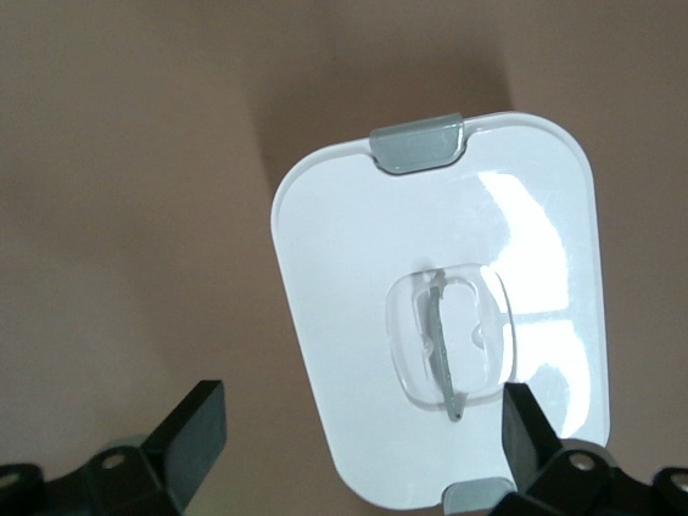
Is it a mistake to try to cover the lid with a cloth cut exactly to the outline of the grey clip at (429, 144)?
yes

If the grey clip were used as a stand-in for the size of the lid, would that underestimate or overestimate the size of the lid?
underestimate

Printing this photo line by line beginning at the top, would the grey clip start printing earlier than the lid?
yes

